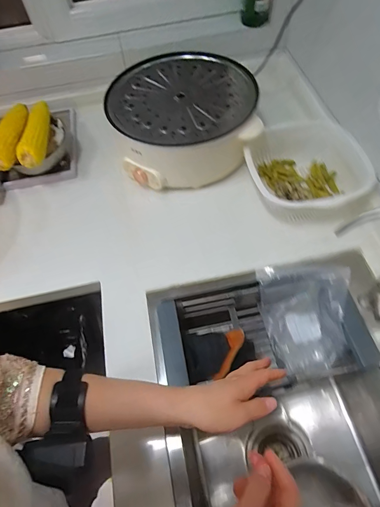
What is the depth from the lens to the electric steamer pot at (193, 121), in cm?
77.4
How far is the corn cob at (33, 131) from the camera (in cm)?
73.0
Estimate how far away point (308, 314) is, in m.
0.581
